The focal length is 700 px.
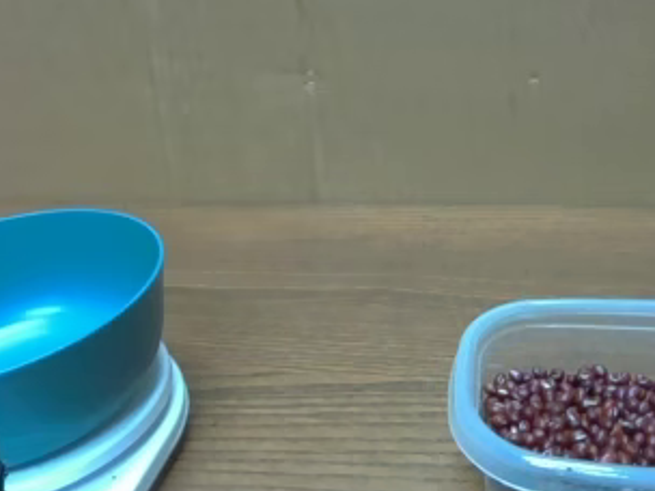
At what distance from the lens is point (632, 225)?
55.6 centimetres

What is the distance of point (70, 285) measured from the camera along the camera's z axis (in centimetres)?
41.9

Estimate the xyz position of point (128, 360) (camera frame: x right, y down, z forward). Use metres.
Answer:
(-0.090, 0.052, 0.322)

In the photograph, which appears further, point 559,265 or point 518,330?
point 559,265

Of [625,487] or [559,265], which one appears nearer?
[625,487]

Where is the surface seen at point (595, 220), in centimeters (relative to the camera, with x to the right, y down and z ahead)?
(22.0, -2.1, 56.6)

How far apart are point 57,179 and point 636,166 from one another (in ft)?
1.797

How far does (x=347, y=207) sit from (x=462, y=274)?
0.157 m

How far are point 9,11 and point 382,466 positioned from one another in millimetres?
542

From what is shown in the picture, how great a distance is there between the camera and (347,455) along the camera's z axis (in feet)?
1.177

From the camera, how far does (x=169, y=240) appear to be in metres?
0.615

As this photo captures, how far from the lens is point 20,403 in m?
0.285

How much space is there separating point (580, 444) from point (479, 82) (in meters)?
0.362

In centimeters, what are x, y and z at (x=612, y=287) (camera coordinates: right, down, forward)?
(19.7, 2.9, 47.7)

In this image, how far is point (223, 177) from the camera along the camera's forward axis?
0.665 metres

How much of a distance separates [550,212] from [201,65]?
0.332 meters

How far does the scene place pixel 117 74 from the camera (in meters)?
0.646

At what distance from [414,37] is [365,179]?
13.4 cm

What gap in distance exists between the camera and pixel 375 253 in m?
0.553

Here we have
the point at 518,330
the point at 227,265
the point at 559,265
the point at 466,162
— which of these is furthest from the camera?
the point at 466,162

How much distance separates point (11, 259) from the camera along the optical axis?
413 mm

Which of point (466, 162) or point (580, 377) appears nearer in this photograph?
point (580, 377)

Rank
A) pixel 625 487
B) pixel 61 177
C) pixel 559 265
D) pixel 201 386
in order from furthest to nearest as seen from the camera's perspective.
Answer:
pixel 61 177, pixel 559 265, pixel 201 386, pixel 625 487
